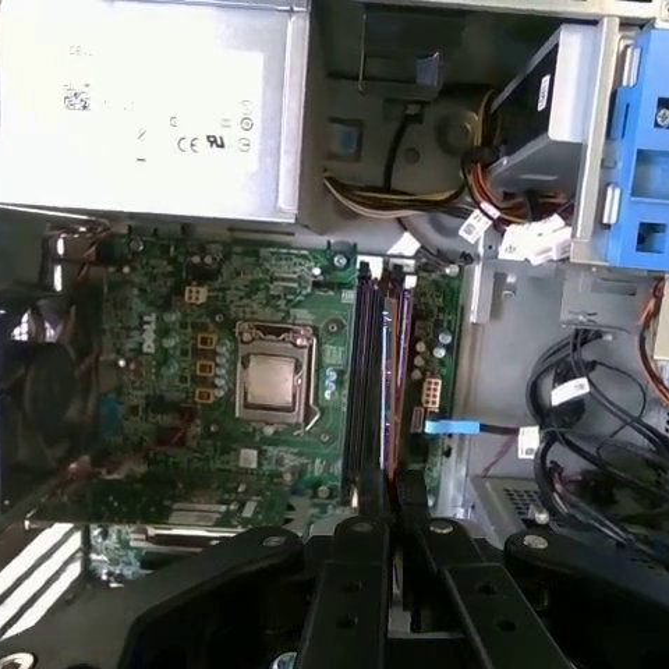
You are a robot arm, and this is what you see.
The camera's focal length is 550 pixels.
width of the processor socket in scene	0.049 meters.
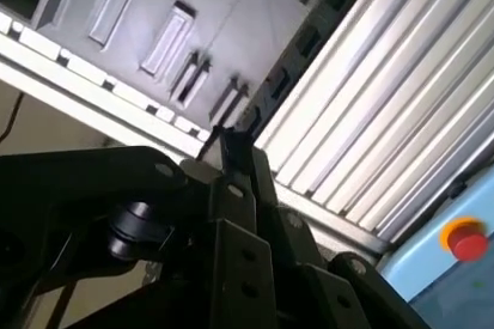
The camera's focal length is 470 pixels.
width of the red button in scene	0.028 meters.
